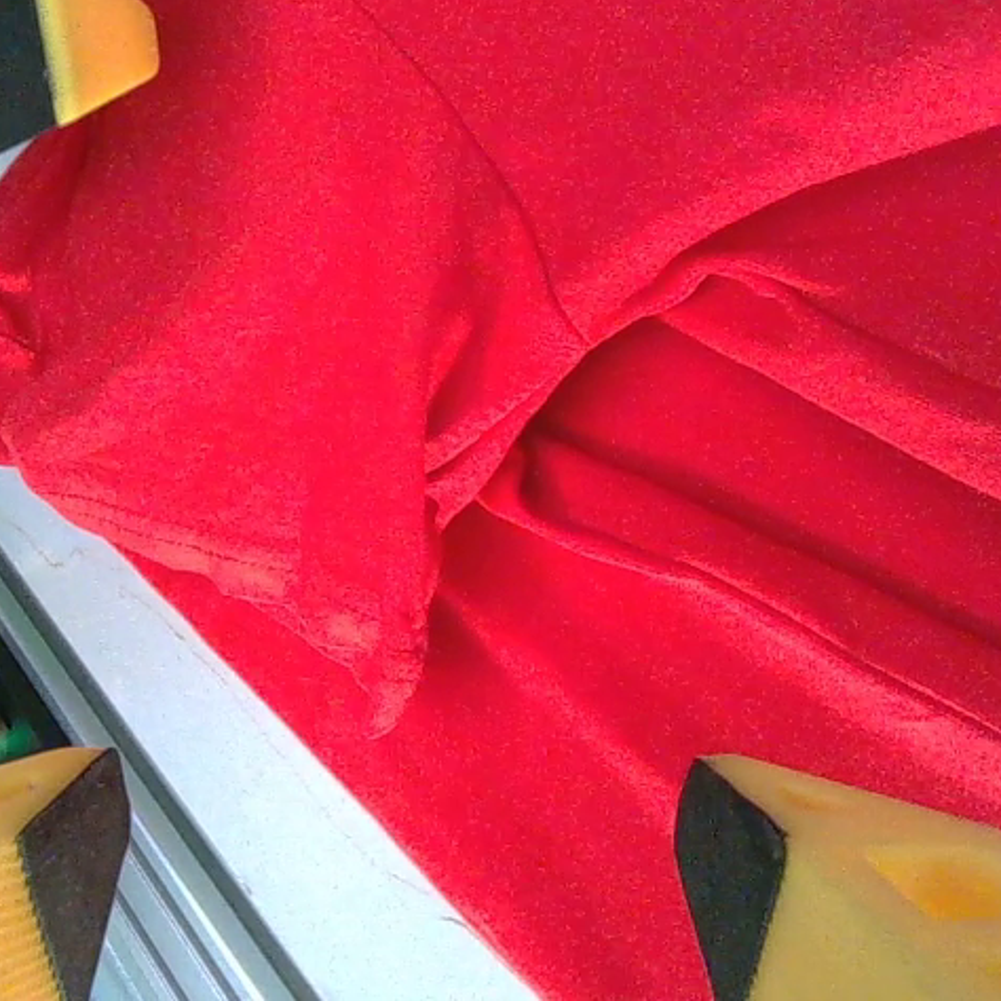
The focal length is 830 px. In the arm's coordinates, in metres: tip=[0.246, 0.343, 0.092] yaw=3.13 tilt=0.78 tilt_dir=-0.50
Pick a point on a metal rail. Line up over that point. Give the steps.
Metal rail: at (1, 581)
Spot straight below the gripper: (668, 644)
Error right in the picture: about -0.309 m
Error up in the picture: about -0.043 m, after correcting for the viewing angle (in raw pixels, the point is above the landing spot)
Picture right, in the arm's axes = (cos(yaw), sin(yaw)) = (cos(3.13), sin(3.13)) = (-1.000, 0.012)
Picture up, in the arm's axes = (-sin(yaw), cos(yaw)) = (-0.012, -1.000)
Move = error right * picture right + error up * picture up = -0.309 * (-1.000, 0.012) + (-0.043) * (-0.012, -1.000) = (0.310, 0.039) m
Target = tip + move = (0.246, 0.343) + (0.310, 0.039) = (0.556, 0.382) m
Distance to move = sqrt(0.310^2 + 0.039^2) = 0.312 m
Already lined up (within 0.02 m)? 0.312 >= 0.02, so no
